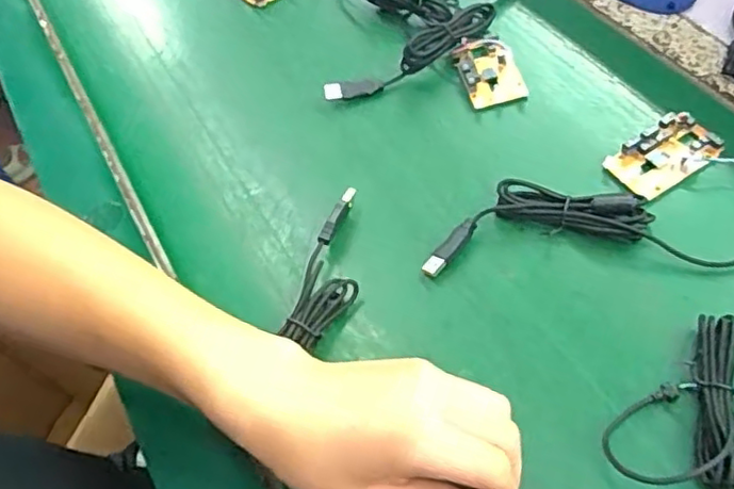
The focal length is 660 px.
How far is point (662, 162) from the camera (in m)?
0.466
